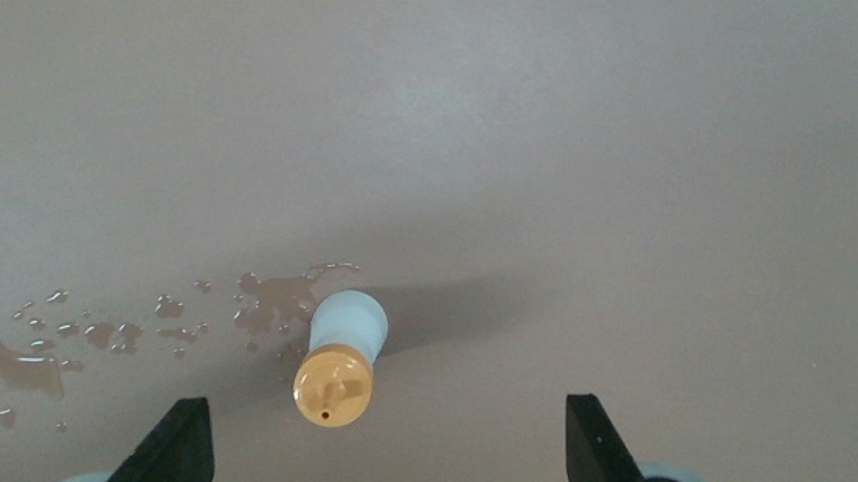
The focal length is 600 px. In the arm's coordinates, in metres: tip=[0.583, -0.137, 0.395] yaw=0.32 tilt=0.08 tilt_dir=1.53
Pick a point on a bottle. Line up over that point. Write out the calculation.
Bottle: at (331, 388)
Spot straight below the gripper: (402, 232)
Offset right in the picture ≈ -0.049 m
Offset up in the picture ≈ -0.086 m
Picture right, in the arm's axes = (cos(yaw), sin(yaw)) = (cos(0.32), sin(0.32)) = (0.949, 0.315)
Picture up, in the arm's axes = (-sin(yaw), cos(yaw)) = (-0.315, 0.949)
Move = offset right * picture right + offset up * picture up = -0.049 * (0.949, 0.315) + (-0.086) * (-0.315, 0.949) = (-0.019, -0.097) m
Target = tip + move = (0.583, -0.137) + (-0.019, -0.097) = (0.564, -0.234) m
Length of the move = sqrt((-0.019)^2 + (-0.097)^2) = 0.099 m
Lined up to begin with (within 0.02 m)? 0.099 >= 0.02, so no
